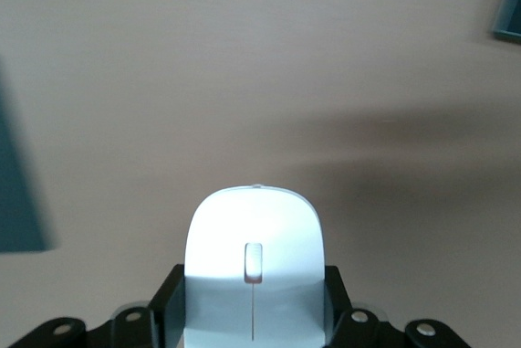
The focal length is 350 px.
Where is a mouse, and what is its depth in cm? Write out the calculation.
Location: (255, 261)
Endpoints: (184, 274), (324, 274)
Size in pixels = 324 - 184 = 140 px
Physical size ~ 5.7 cm
Depth = focal length * physical size / size in pixels = 350 * 5.7 / 140 = 14.2 cm
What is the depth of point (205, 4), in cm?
28.3
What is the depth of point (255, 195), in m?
0.15
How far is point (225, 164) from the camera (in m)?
0.32
